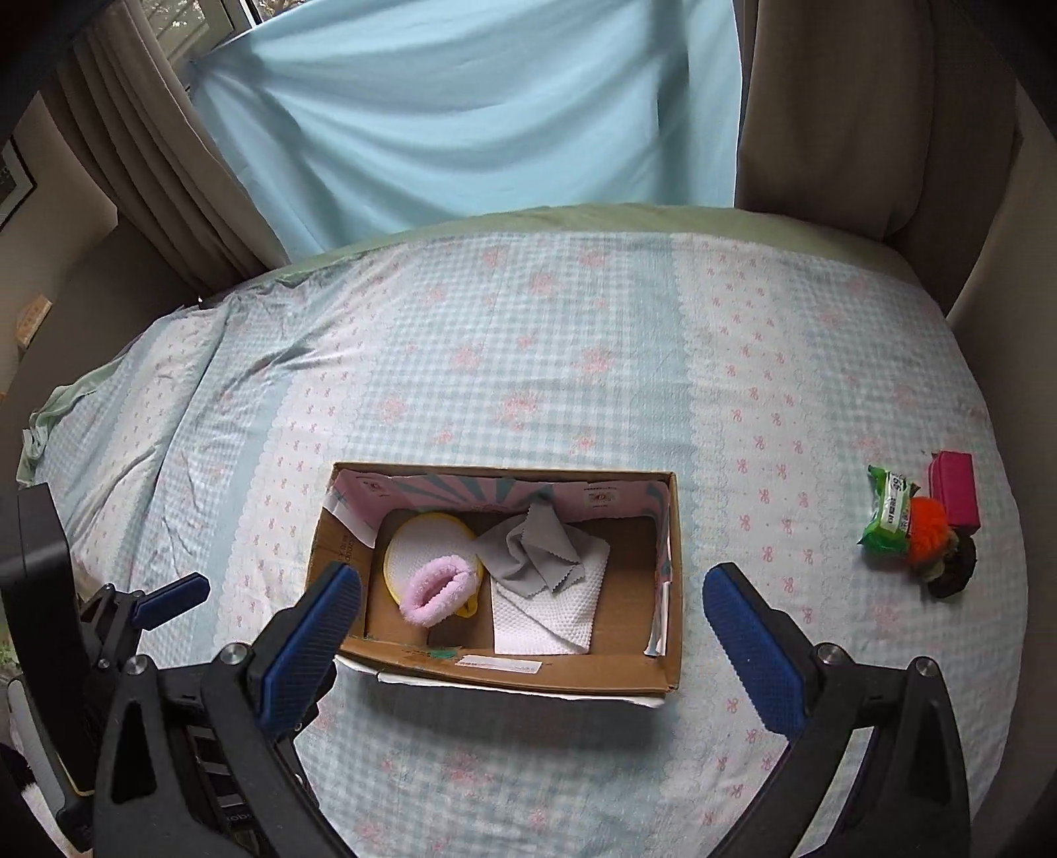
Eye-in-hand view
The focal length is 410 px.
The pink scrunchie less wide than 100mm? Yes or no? yes
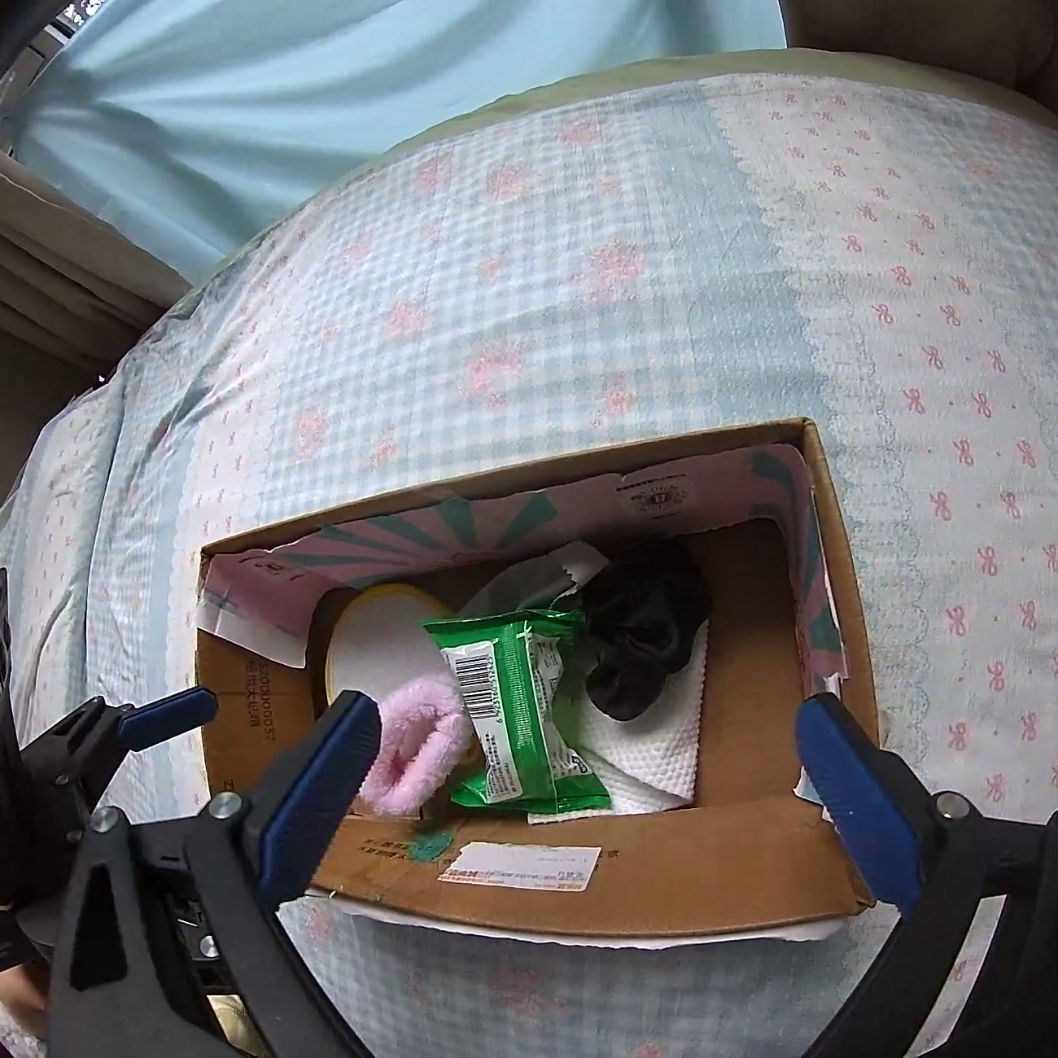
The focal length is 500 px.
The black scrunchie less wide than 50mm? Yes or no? no
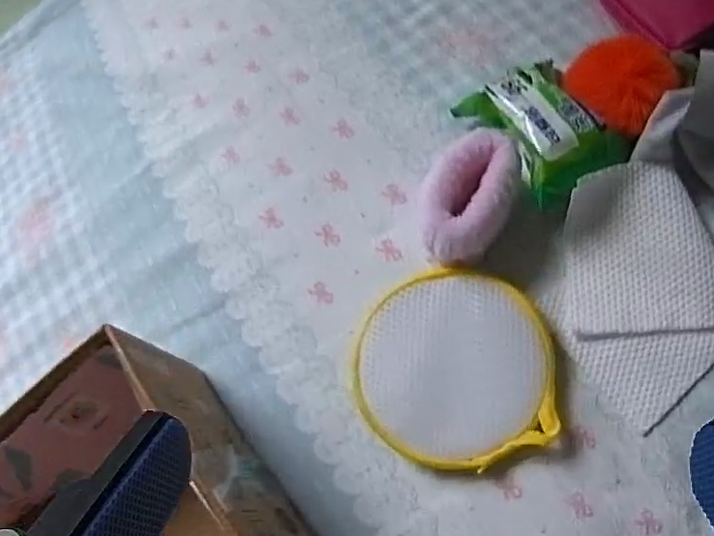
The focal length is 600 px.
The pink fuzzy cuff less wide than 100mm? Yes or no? yes
